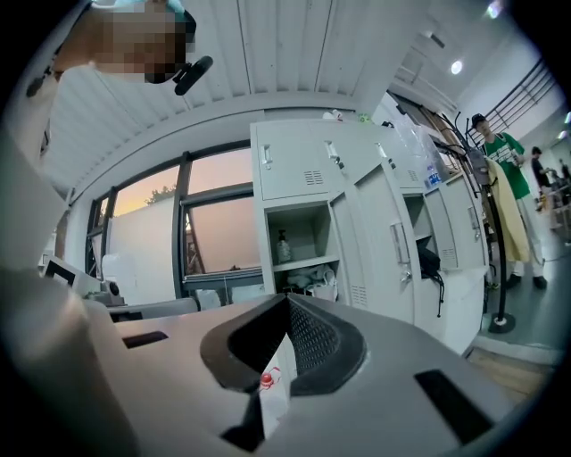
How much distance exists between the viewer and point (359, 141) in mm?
561

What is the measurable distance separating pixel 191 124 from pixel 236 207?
110.1 centimetres

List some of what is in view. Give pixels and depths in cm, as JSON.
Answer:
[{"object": "open locker shelf", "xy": [303, 261], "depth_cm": 49.3}]

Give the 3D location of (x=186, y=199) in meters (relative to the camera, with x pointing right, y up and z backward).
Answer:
(-1.005, 0.300, -1.199)

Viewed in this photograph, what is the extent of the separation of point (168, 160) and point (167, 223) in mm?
916

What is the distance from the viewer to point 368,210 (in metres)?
0.330

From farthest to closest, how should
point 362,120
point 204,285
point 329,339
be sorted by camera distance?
point 204,285 → point 362,120 → point 329,339

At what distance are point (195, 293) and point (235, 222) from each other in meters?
0.860

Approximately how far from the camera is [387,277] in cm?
27.3

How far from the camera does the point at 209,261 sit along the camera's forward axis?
1.251m

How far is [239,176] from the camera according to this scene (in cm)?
138.3

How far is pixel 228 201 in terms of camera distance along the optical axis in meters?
1.313

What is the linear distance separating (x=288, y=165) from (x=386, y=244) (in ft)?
1.450

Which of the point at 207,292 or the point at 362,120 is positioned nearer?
the point at 362,120

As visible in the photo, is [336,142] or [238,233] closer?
[336,142]

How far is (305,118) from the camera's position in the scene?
1.194 m

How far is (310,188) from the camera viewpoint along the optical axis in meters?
0.496

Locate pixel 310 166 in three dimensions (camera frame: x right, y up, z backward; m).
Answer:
(0.108, 0.254, -0.518)
